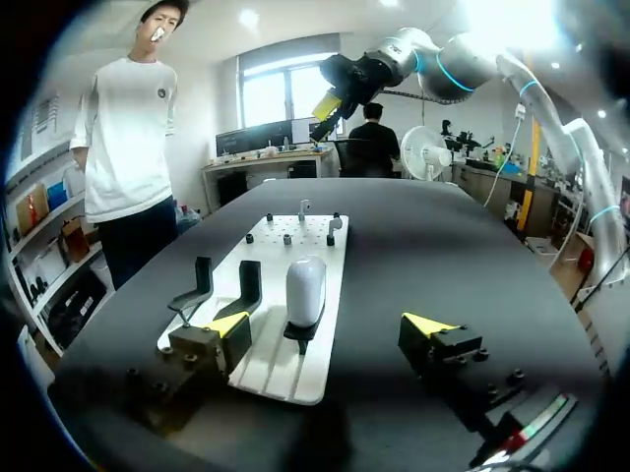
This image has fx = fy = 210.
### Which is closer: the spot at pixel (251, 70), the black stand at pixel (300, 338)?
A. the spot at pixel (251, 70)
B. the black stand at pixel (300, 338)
B.

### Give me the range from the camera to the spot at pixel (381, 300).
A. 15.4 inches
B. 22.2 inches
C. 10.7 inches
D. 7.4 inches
D.

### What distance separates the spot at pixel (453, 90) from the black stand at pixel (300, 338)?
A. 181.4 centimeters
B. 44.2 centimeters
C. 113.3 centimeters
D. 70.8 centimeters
B.

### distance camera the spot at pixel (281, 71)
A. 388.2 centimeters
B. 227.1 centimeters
B.

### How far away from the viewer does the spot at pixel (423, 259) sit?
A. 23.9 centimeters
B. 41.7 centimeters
A.

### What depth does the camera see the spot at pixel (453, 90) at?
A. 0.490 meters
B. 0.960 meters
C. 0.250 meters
C.

